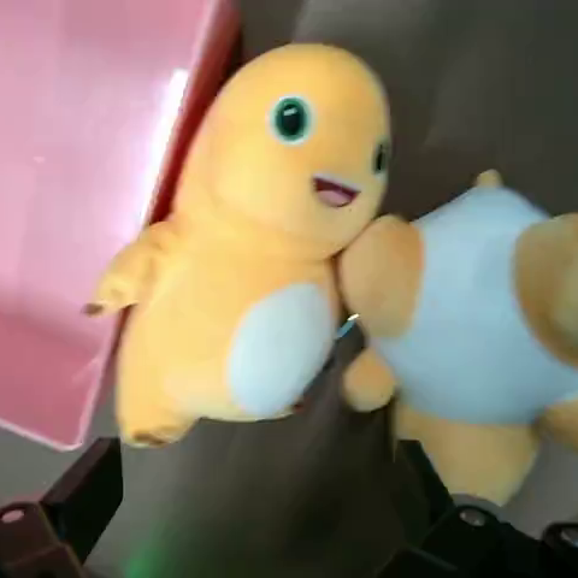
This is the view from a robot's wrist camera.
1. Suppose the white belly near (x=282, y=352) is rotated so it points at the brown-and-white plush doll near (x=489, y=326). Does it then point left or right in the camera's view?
Right.
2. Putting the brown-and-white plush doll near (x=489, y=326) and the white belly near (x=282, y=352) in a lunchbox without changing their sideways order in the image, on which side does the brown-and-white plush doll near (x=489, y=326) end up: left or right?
Right.
